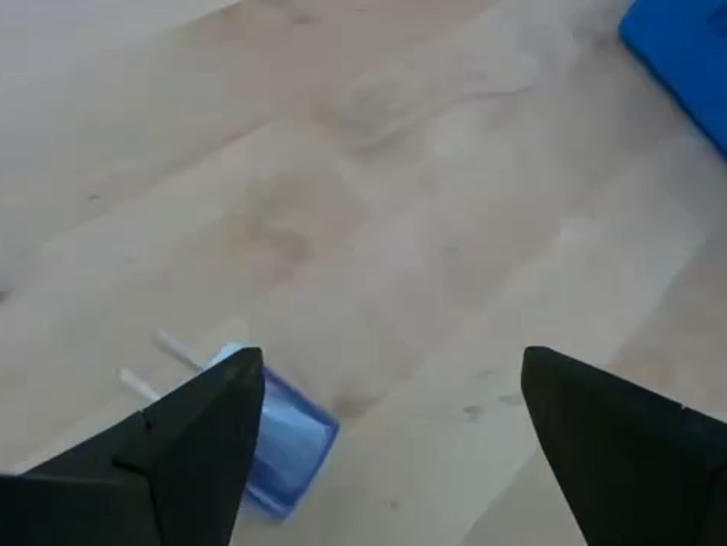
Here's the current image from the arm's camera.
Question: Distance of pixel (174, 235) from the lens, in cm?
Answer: Depth: 14.2 centimetres.

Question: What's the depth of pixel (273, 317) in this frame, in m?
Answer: The camera is 0.145 metres from pixel (273, 317).

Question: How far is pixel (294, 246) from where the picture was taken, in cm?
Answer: Approximately 15.3 centimetres.

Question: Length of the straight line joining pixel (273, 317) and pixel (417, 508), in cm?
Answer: The distance is about 6.9 centimetres.

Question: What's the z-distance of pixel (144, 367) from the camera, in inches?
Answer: 5.1 inches.

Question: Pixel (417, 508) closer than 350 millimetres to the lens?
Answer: yes

